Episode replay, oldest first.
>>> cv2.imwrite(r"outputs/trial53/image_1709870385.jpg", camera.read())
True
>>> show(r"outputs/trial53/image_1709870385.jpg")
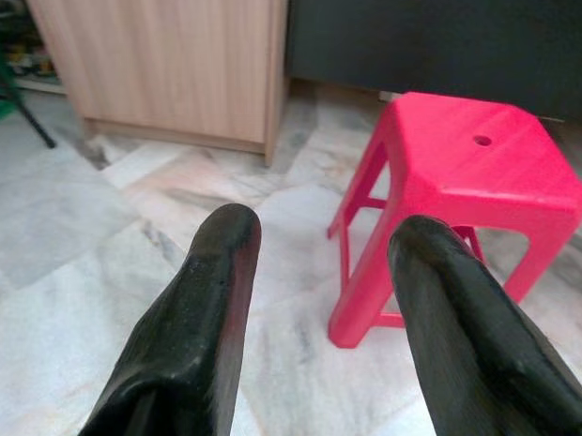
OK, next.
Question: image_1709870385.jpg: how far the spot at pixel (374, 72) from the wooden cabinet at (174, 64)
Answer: ~520 mm

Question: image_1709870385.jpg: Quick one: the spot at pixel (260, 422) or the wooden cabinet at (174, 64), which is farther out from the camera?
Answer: the wooden cabinet at (174, 64)

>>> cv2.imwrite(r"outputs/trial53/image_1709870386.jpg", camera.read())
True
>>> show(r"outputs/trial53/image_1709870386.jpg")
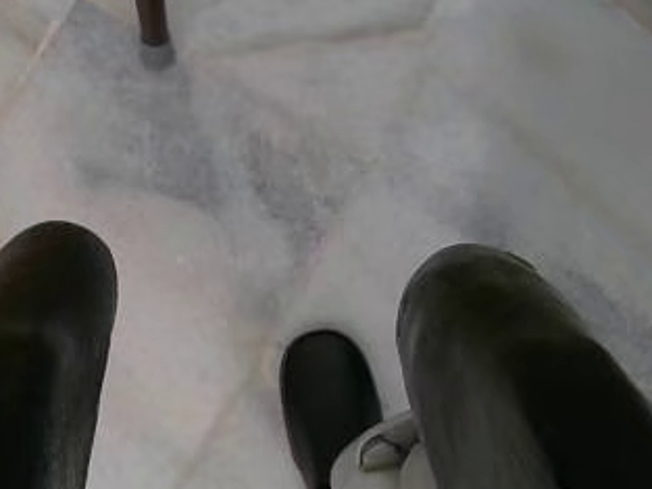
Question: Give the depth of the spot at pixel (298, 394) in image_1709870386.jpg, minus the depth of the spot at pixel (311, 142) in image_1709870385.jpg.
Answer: -614 mm

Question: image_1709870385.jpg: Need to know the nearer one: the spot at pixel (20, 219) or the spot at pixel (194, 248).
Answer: the spot at pixel (194, 248)

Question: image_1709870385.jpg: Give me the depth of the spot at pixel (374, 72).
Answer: ~1033 mm

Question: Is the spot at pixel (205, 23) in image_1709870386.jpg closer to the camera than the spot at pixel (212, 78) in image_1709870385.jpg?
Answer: yes

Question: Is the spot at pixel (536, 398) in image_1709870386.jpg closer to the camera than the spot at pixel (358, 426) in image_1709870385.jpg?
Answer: yes

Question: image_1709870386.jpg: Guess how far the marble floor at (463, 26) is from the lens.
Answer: ~670 mm

